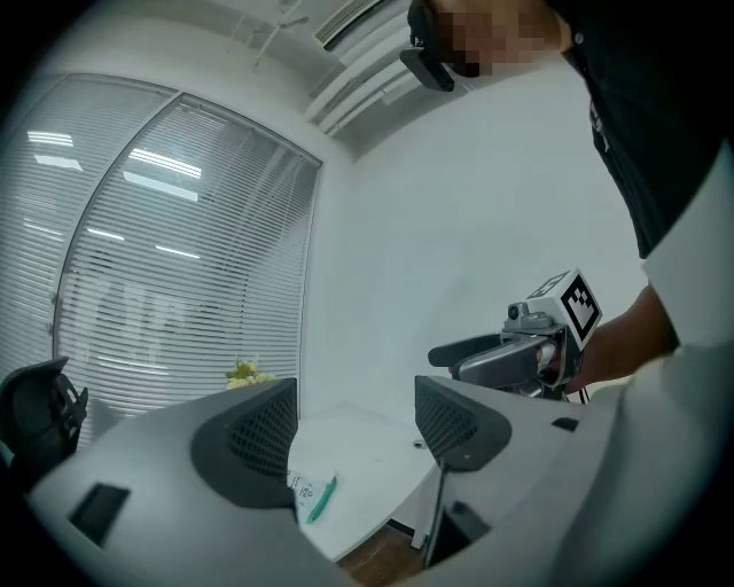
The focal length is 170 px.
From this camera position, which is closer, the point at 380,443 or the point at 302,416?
the point at 380,443

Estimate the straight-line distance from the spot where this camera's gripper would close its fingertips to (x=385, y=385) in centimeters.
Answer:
79.5

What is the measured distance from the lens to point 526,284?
19.36 inches

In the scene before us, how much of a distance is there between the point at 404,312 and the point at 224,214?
95.9 cm

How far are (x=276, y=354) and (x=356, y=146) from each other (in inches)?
74.24

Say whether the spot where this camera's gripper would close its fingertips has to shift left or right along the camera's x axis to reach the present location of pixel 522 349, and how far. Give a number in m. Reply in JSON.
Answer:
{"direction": "right", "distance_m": 0.126}

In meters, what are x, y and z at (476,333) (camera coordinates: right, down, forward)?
(0.420, 0.149, 0.587)

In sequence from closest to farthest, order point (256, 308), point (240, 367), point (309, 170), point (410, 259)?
point (240, 367), point (256, 308), point (410, 259), point (309, 170)

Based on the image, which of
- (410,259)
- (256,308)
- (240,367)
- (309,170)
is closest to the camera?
(240,367)

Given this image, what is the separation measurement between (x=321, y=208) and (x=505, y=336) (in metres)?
1.153

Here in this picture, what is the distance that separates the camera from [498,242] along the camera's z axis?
0.577 metres

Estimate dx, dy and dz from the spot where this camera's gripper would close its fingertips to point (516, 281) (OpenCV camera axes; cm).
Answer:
(54.4, -10.0, 40.8)

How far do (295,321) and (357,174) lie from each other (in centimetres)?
123.5

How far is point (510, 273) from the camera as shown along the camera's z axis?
534 mm

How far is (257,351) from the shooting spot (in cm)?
66.7

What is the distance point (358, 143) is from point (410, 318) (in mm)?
1706

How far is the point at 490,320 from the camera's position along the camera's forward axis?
561mm

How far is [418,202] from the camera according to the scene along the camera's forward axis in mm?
849

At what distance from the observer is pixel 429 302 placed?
73.1 centimetres

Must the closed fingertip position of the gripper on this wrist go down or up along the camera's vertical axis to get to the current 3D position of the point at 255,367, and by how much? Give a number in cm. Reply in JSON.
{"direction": "down", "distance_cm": 25.3}

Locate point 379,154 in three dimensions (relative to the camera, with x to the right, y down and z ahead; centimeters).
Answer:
(9.8, -110.0, 113.5)

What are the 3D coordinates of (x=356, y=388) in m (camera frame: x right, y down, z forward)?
(-0.059, 0.534, 0.907)

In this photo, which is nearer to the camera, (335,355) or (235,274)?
(235,274)

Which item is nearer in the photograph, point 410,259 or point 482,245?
point 482,245

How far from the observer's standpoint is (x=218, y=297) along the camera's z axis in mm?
579

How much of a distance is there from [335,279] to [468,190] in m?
0.868

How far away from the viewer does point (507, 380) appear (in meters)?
0.114
